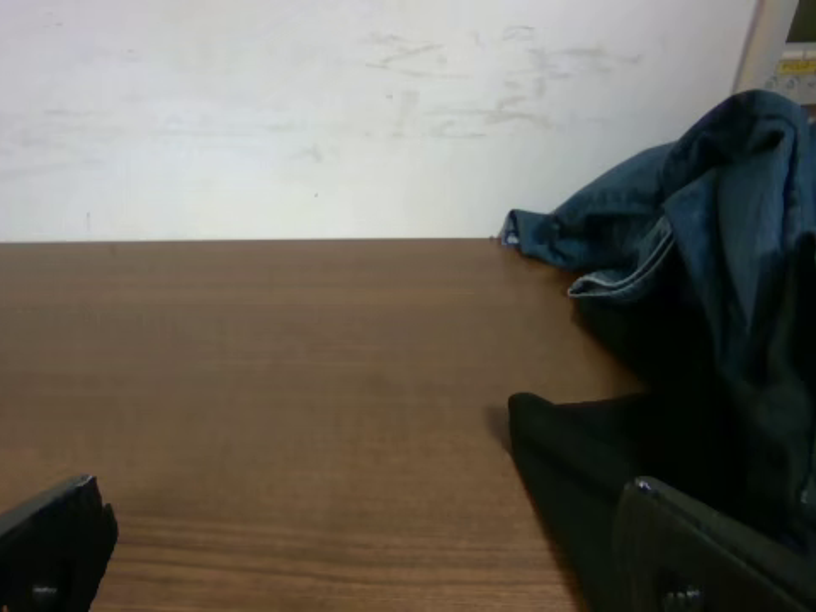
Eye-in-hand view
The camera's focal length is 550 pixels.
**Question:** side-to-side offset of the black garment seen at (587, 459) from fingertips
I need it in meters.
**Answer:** 0.124 meters to the right

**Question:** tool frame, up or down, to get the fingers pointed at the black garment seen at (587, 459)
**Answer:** down

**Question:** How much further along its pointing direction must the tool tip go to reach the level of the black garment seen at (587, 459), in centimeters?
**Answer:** 16.9 centimeters

